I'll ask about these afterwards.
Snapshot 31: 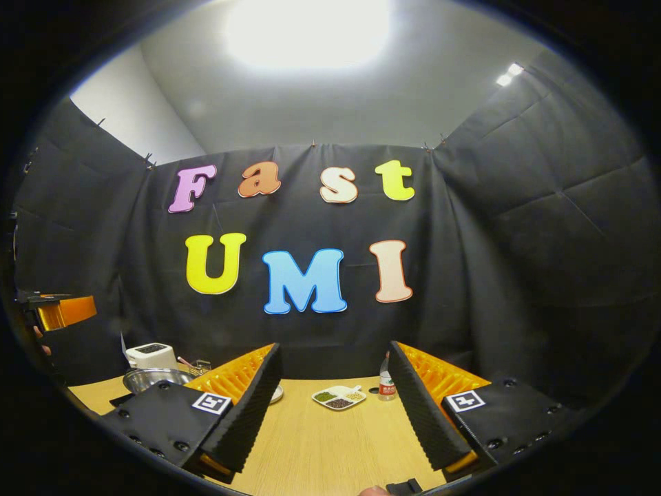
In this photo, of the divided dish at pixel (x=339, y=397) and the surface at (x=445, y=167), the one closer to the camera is the divided dish at pixel (x=339, y=397).
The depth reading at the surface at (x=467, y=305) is 79.5 centimetres.
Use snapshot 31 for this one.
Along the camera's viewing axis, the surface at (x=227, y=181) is 111.6 centimetres out.
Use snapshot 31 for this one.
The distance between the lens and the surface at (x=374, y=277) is 96.6 centimetres.
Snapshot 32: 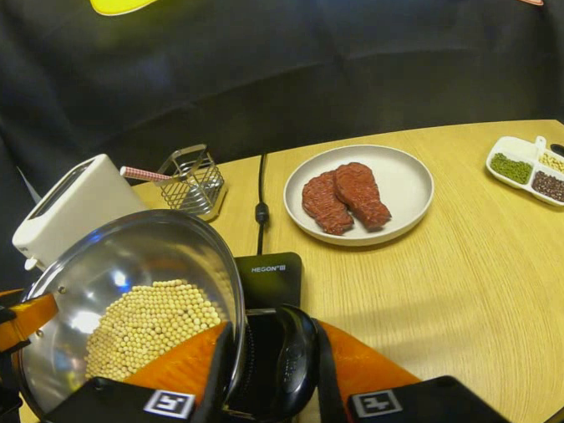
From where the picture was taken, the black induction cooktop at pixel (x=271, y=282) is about 23.9 centimetres away.
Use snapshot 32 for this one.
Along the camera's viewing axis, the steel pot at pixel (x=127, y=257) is 24.2 centimetres out.
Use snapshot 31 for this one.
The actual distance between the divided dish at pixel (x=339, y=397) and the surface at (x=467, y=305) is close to 67.3 centimetres.
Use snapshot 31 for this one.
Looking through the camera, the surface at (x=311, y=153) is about 122.8 centimetres away.
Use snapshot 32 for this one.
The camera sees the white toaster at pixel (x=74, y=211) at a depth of 27.3 centimetres.
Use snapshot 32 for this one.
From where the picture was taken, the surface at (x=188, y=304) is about 20.6 centimetres away.
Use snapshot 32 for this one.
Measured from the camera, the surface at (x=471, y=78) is 39.2 centimetres away.
